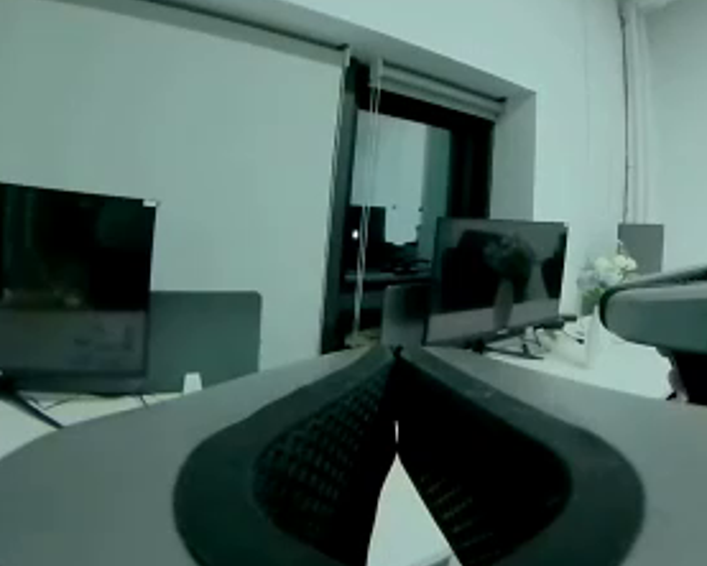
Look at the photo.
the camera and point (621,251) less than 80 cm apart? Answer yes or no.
no

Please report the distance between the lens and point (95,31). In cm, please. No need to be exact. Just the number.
80

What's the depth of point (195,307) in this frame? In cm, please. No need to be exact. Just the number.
91

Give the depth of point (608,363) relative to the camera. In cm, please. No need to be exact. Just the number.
123

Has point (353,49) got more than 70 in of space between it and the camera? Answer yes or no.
no

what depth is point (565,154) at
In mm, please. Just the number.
1638

